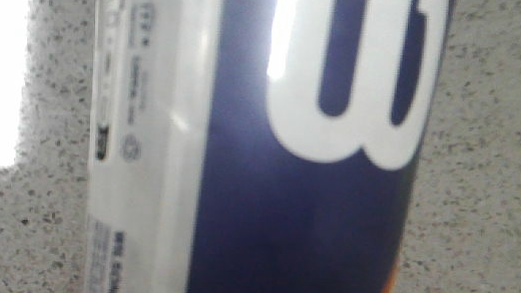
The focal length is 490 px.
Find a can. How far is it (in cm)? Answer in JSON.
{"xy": [259, 116], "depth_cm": 7.2}
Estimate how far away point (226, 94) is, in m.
0.071
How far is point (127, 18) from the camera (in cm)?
7.3
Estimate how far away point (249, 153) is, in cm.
7.2
